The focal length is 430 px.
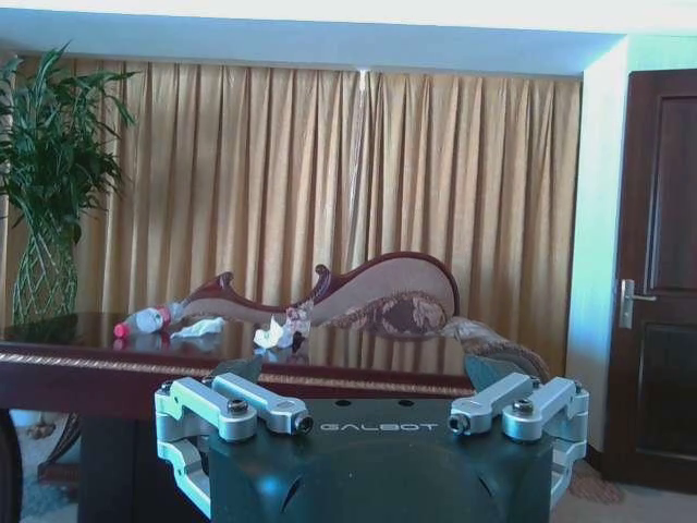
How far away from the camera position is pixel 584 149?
8.335ft

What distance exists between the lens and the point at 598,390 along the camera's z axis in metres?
2.221

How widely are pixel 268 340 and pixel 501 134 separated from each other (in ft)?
8.617

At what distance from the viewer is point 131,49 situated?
2710 millimetres

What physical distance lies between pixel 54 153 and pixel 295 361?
2200 mm

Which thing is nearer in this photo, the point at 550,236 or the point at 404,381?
the point at 404,381

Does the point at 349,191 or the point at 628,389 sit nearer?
the point at 628,389

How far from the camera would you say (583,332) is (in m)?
2.424

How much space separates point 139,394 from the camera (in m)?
0.917

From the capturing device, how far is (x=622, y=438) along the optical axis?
6.818ft

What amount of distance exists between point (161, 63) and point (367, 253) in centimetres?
201.7

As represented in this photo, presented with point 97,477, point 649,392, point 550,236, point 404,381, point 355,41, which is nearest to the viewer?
point 404,381

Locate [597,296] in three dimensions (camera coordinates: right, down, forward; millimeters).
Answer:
(1365, 178, 2291)

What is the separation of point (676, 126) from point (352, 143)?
6.031 ft

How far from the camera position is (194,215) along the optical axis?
121.12 inches

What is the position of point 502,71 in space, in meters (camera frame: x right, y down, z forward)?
(1.119, -1.366, 3.006)

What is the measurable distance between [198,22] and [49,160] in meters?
1.109

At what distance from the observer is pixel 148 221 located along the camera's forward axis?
3080mm

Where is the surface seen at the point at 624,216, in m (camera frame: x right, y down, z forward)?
(1.380, -0.235, 2.089)

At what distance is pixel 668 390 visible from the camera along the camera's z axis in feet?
6.651

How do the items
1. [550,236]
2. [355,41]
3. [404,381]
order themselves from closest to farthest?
[404,381], [355,41], [550,236]

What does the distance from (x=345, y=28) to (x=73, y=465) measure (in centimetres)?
238.3

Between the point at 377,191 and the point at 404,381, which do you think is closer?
the point at 404,381
